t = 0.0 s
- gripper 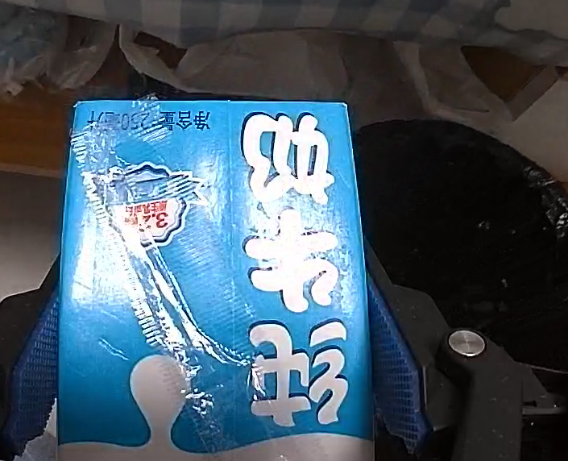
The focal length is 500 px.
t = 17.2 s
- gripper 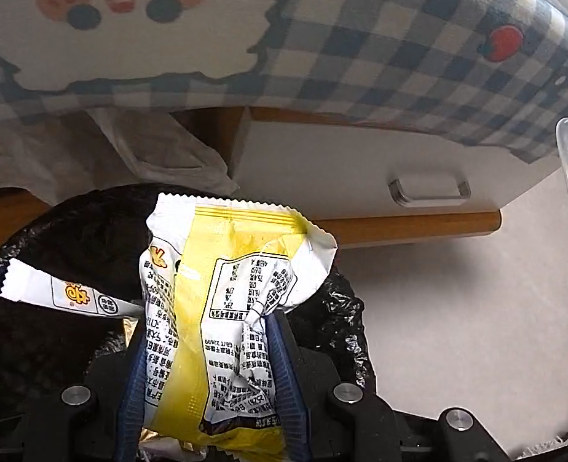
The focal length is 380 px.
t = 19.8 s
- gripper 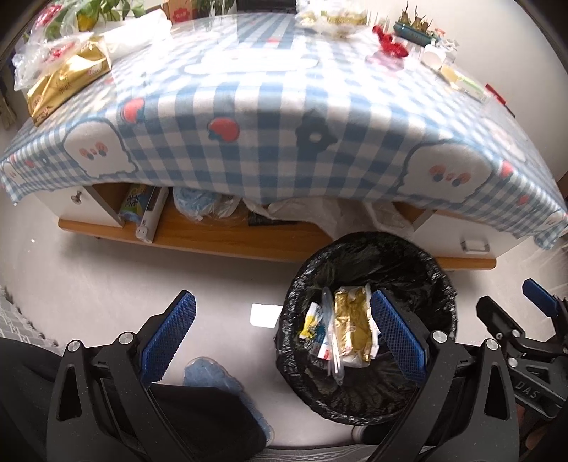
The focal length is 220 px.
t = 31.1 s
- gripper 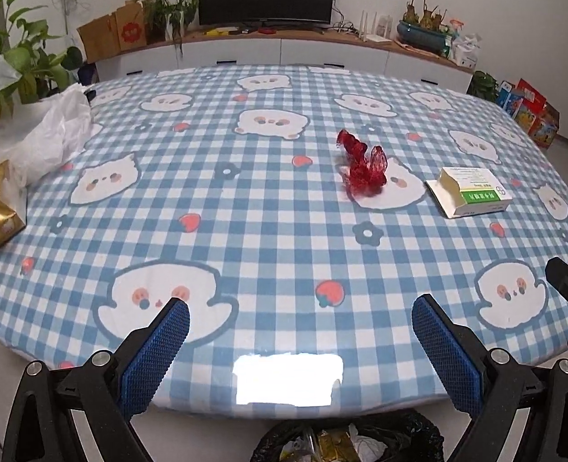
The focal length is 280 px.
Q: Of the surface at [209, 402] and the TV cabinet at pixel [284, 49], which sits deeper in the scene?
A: the TV cabinet at pixel [284, 49]
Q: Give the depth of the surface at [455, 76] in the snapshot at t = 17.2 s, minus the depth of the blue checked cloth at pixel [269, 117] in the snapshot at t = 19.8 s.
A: 2.2cm
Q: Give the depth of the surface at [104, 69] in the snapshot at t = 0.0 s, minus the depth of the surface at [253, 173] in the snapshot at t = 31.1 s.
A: 5.6cm
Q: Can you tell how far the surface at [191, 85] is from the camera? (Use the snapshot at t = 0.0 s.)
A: approx. 34.1cm
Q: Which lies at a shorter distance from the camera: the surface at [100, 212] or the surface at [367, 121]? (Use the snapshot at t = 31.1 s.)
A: the surface at [100, 212]
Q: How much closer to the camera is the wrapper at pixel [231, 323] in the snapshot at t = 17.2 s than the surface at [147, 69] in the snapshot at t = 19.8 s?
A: 4.5cm
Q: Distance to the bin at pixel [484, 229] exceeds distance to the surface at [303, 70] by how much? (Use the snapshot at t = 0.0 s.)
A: approx. 4.9cm
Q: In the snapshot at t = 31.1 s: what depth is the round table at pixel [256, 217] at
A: approx. 26.2cm
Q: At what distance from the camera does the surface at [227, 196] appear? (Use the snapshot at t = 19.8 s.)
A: approx. 37.4cm
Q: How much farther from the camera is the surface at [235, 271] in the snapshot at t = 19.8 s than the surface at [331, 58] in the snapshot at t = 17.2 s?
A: 40.2cm
